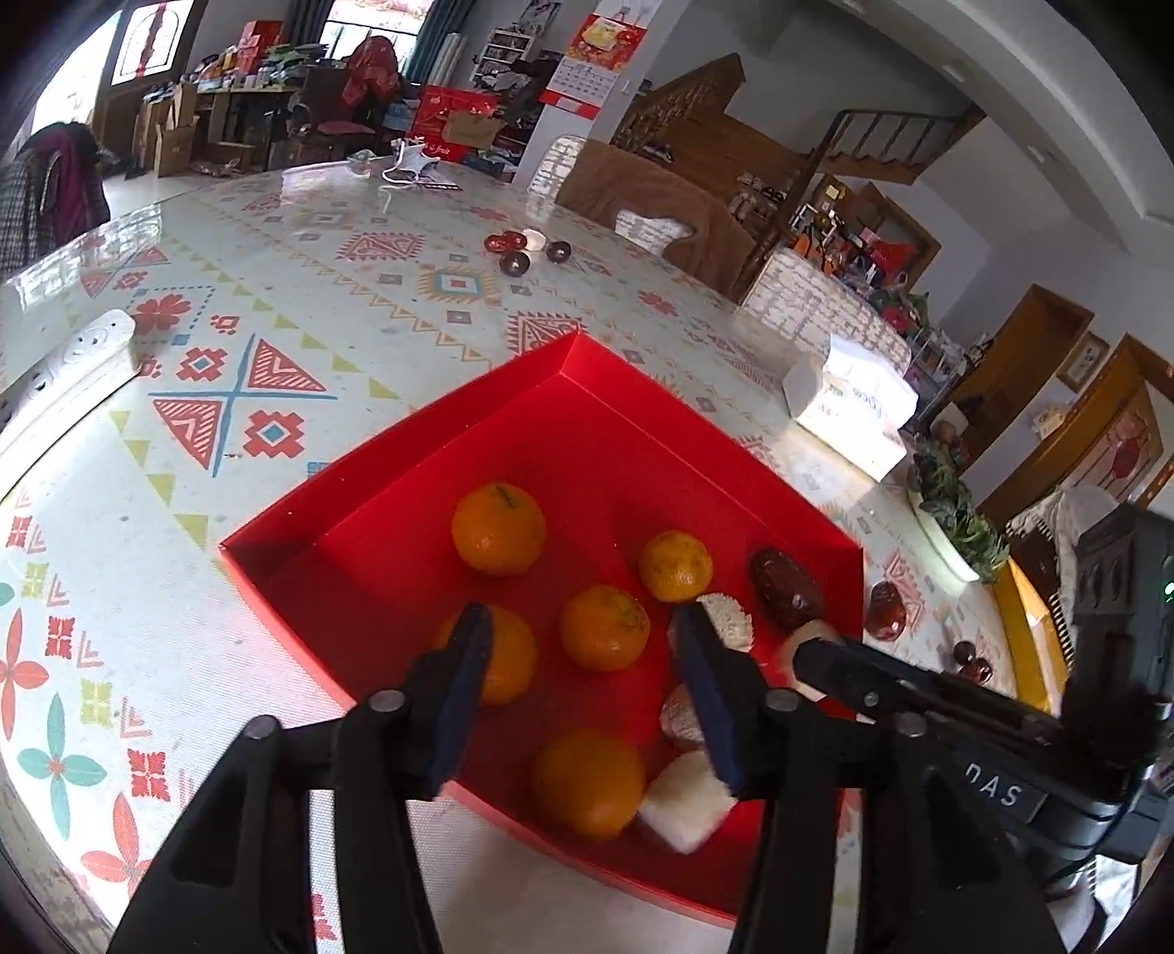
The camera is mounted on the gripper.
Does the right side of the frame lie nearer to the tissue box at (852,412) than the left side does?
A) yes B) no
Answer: A
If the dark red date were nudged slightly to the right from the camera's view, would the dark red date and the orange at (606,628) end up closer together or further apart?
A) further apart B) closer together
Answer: A
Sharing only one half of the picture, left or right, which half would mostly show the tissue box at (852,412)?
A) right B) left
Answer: A
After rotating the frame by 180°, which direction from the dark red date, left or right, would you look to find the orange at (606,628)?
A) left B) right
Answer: B
